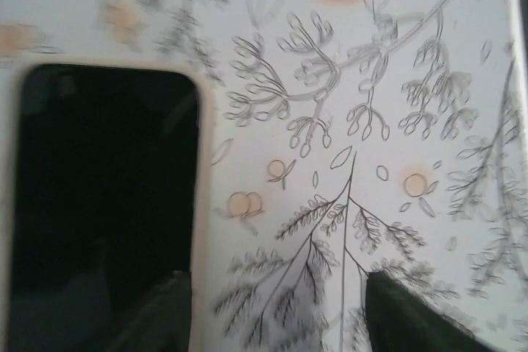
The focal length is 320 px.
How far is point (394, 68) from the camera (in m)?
0.124
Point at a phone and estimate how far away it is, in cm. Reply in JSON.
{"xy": [112, 142], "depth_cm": 12.7}
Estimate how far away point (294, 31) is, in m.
0.124
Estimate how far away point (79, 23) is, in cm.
12.6
